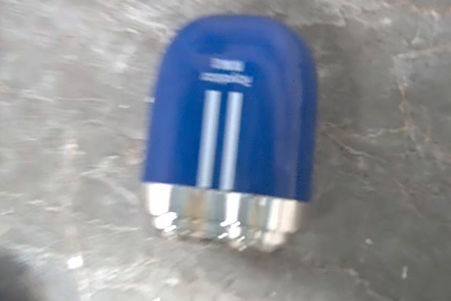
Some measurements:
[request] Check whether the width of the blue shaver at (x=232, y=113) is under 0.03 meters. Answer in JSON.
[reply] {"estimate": false}
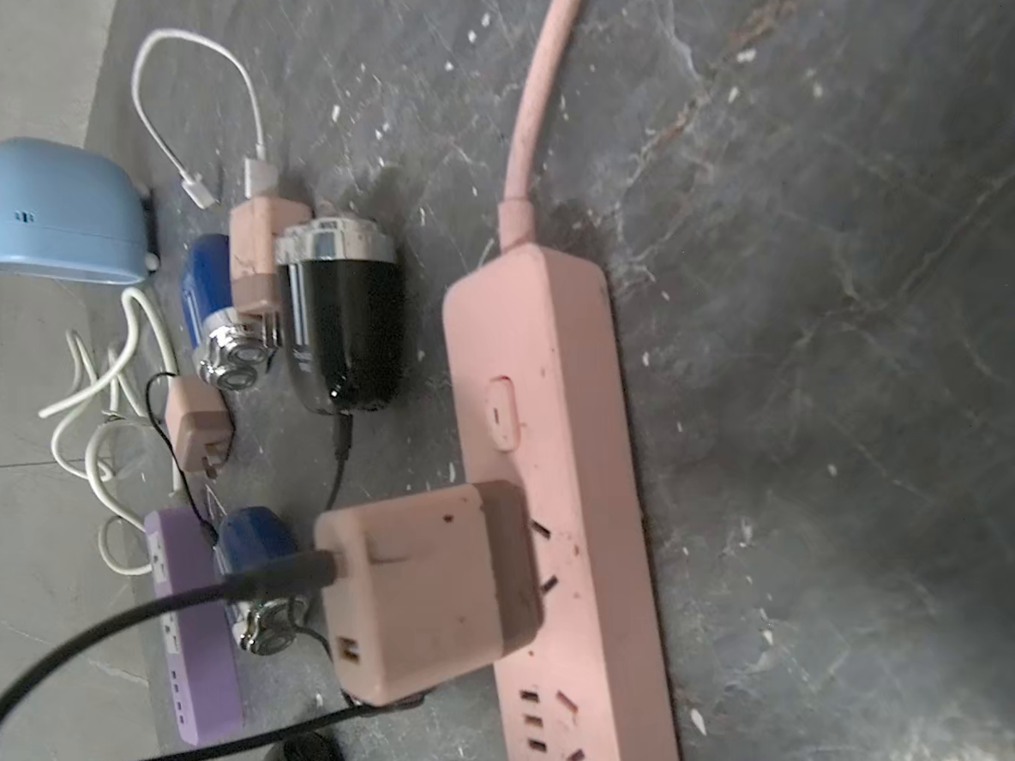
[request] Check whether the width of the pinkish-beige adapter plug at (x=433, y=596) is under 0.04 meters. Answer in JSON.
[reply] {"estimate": false}
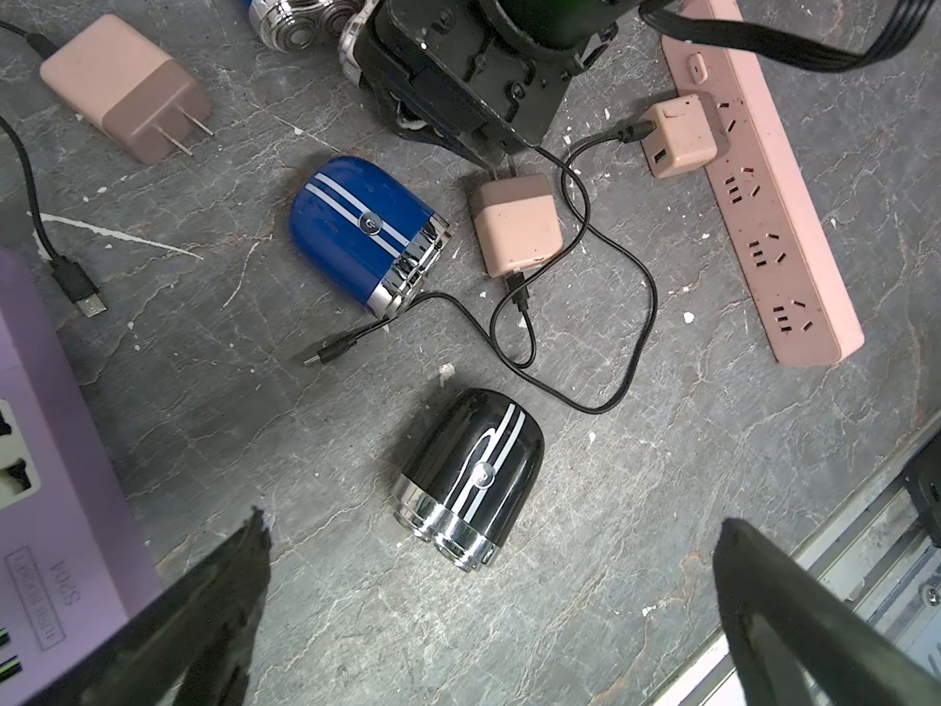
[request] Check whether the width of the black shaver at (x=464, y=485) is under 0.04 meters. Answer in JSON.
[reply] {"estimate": false}
